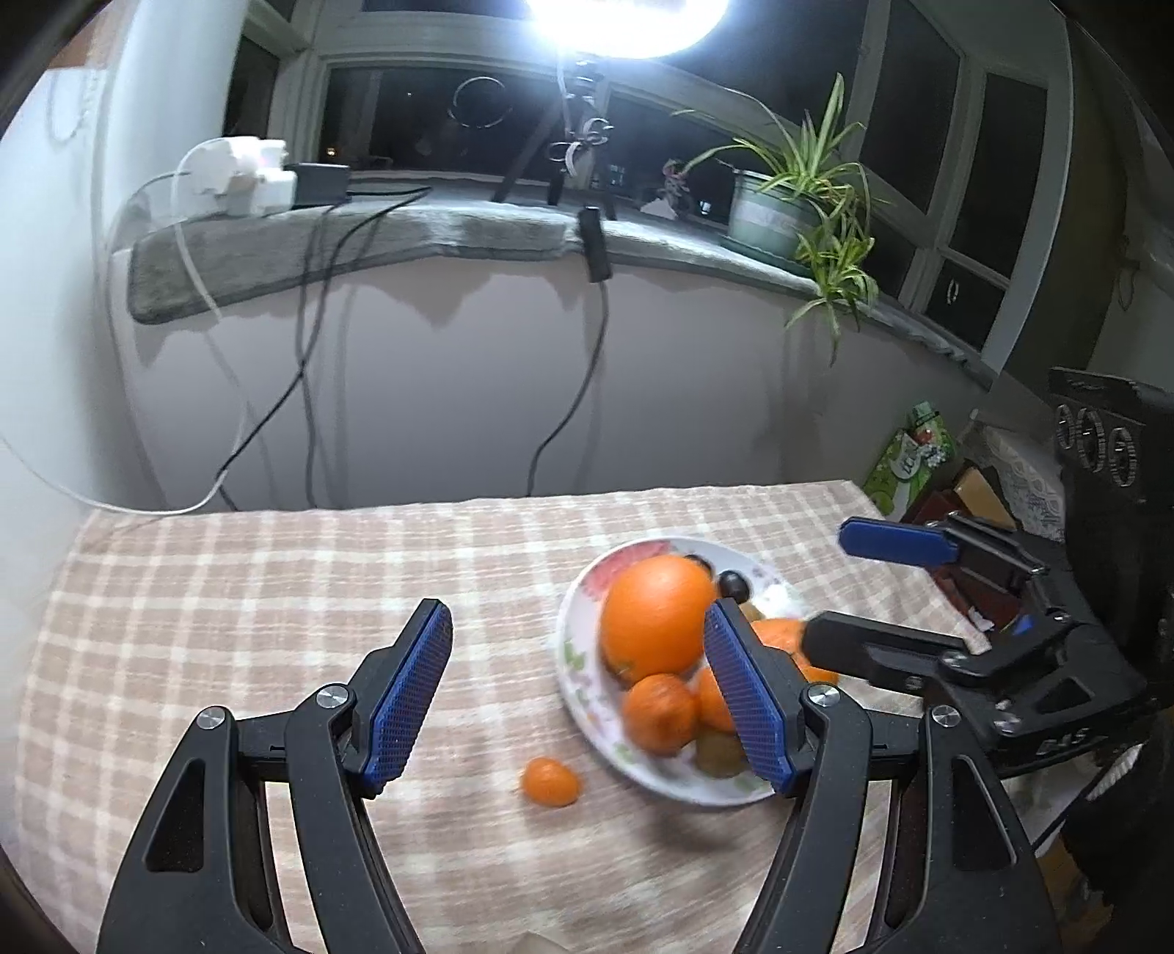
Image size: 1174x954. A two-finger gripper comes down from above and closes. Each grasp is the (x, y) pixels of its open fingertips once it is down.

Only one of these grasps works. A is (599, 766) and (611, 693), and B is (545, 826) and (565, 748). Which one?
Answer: B

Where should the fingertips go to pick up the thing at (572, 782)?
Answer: [[542, 825], [556, 746]]

